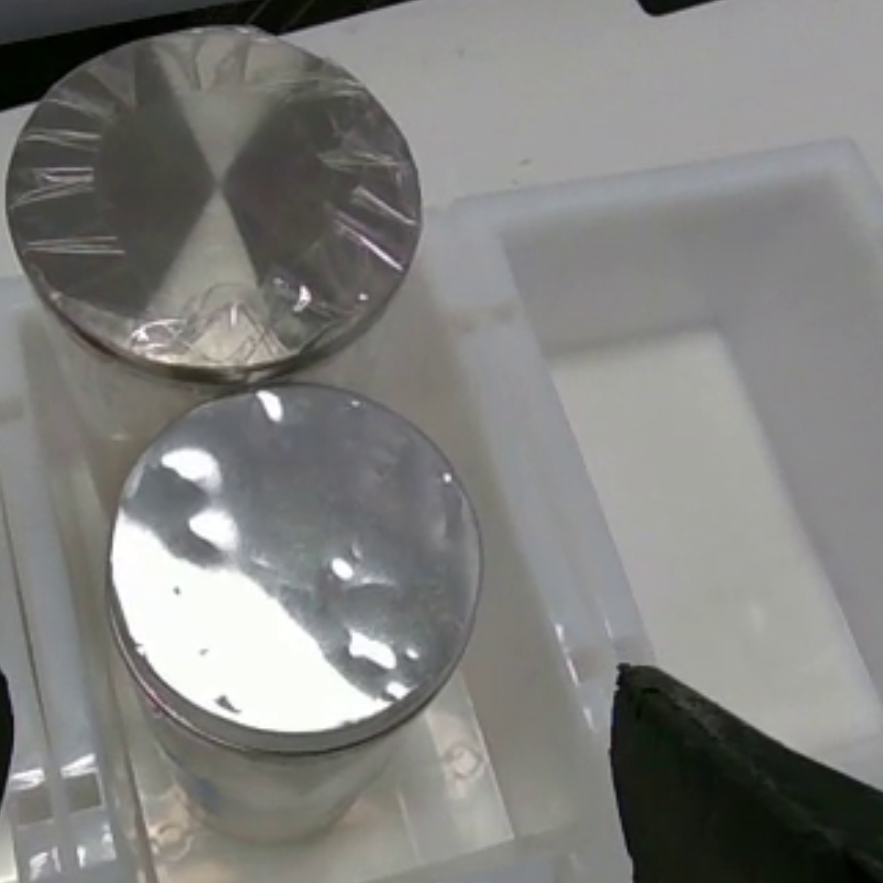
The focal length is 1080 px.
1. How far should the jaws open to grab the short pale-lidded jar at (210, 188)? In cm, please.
around 6.6 cm
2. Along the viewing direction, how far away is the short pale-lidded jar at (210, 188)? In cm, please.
around 17.6 cm
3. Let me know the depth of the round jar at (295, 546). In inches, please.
around 6.4 in
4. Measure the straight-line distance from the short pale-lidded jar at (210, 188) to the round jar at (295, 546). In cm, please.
around 6.2 cm
